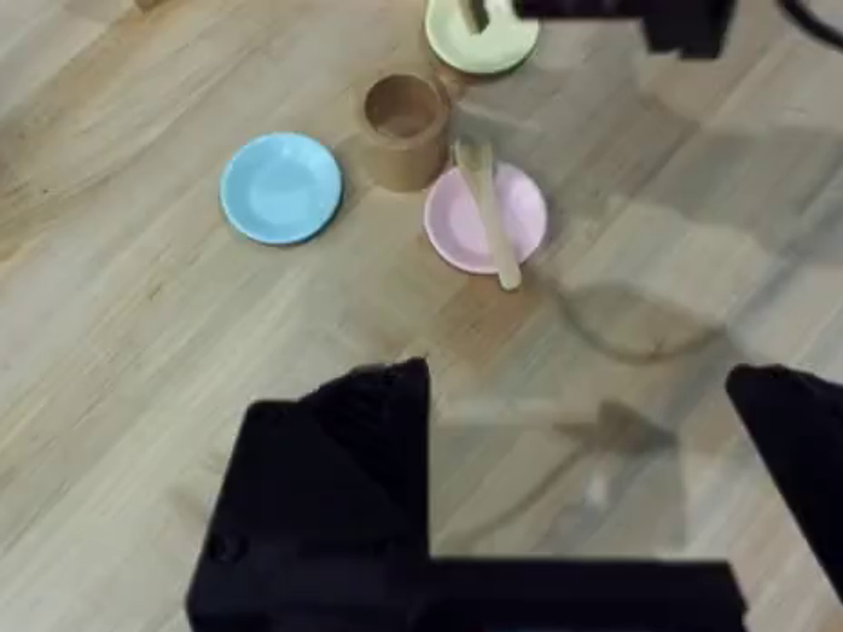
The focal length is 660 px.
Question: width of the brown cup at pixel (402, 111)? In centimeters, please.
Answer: 5.2 cm

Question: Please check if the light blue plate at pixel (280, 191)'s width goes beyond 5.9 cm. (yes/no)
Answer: yes

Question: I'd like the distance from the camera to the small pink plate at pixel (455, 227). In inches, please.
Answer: 17.1 in

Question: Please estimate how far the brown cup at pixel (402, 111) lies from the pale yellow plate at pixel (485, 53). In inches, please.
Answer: 3.4 in

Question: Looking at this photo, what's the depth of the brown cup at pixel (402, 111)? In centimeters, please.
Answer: 42.9 cm

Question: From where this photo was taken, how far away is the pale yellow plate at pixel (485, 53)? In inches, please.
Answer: 18.3 in

